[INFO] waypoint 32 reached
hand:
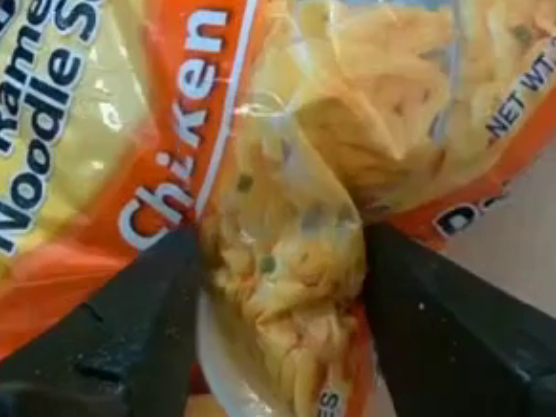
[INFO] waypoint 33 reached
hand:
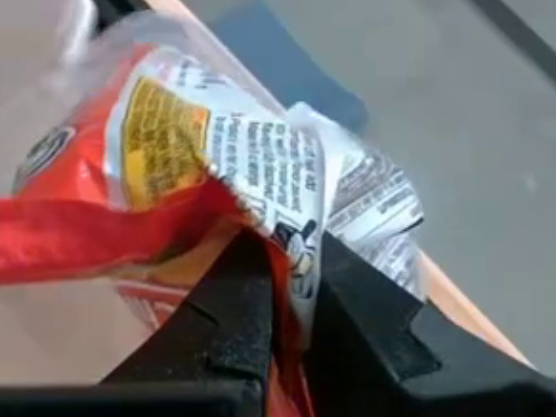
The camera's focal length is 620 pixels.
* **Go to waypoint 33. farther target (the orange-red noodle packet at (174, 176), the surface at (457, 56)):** the surface at (457, 56)
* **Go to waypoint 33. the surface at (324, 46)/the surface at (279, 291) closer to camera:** the surface at (279, 291)
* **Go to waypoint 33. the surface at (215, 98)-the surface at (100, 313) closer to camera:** the surface at (215, 98)
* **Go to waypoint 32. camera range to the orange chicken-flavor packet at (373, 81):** 91 millimeters
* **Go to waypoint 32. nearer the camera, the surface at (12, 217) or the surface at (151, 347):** the surface at (151, 347)
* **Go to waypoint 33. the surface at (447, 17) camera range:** 1330 millimeters
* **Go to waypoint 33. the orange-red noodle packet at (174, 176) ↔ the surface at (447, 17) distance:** 1352 millimeters
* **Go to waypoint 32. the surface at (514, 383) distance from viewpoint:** 63 millimeters
